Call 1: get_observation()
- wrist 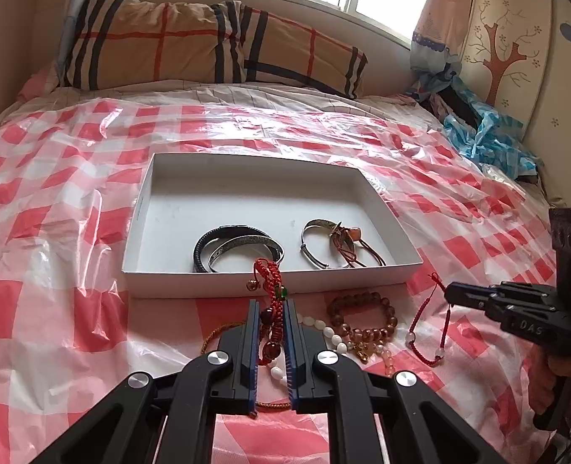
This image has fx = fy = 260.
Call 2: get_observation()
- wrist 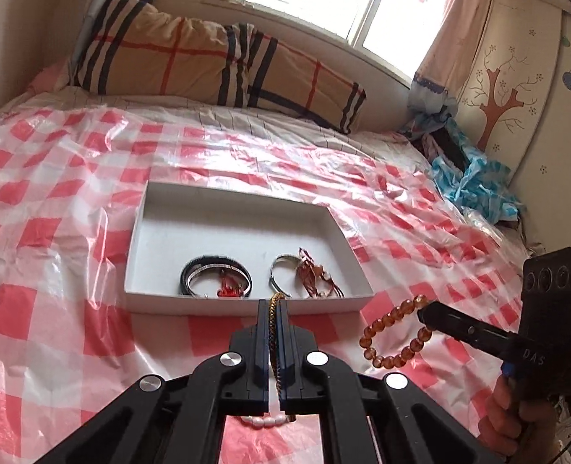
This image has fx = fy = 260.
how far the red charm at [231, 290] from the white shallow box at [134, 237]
12.5 centimetres
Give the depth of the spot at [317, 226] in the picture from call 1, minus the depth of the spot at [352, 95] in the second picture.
-76.0 centimetres
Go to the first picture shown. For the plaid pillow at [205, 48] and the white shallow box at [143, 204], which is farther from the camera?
the plaid pillow
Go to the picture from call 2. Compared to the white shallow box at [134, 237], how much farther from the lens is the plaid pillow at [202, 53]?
43.8 centimetres
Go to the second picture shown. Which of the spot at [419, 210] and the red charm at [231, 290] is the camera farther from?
the spot at [419, 210]
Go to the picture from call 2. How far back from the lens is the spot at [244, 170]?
52.9 centimetres
